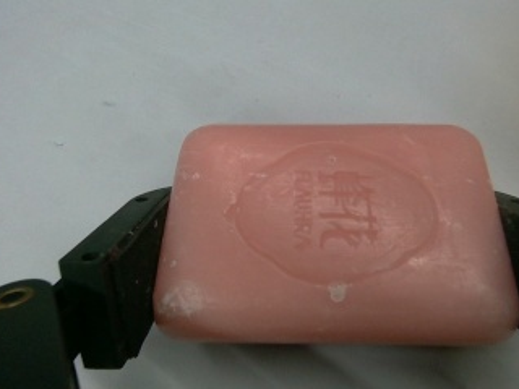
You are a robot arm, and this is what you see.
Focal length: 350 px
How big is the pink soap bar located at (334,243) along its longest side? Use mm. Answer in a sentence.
Lengthwise, the pink soap bar located at (334,243) comes in at around 69 millimetres.
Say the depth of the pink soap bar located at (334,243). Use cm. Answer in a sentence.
From where the picture was taken, the pink soap bar located at (334,243) is about 6.8 centimetres away.
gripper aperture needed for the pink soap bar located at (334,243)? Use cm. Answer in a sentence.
From the image, the width of the pink soap bar located at (334,243) is estimated at 4.6 centimetres.
